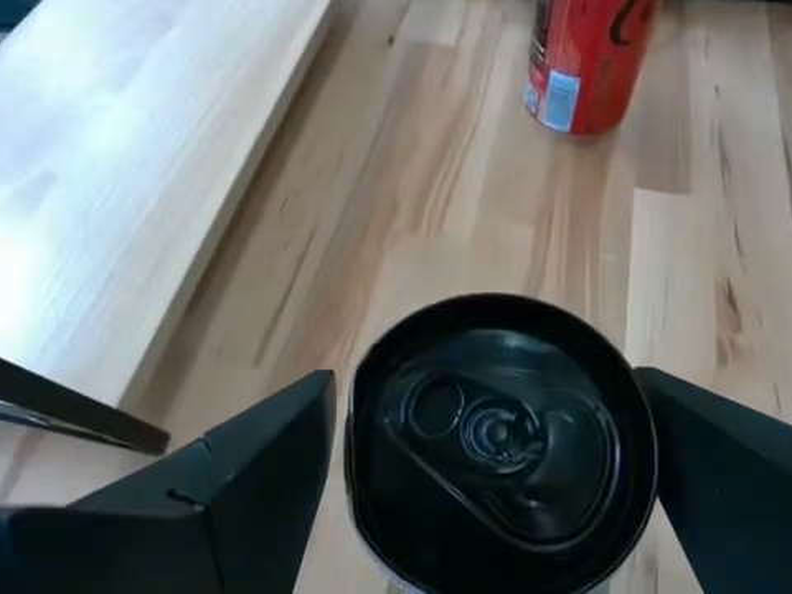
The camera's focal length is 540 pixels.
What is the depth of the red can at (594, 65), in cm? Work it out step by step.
Real span ≈ 6.0 cm
Edges: (530, 59), (639, 70)
Span in the image = √((639 − 530)² + (70 − 59)²) = 110 px
Distance from the camera = focal length × real span ÷ span in the image = 540 × 6.0 ÷ 110 = 29.5 cm
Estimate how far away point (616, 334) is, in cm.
26.7
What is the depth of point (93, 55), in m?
0.33
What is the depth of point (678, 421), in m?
0.09
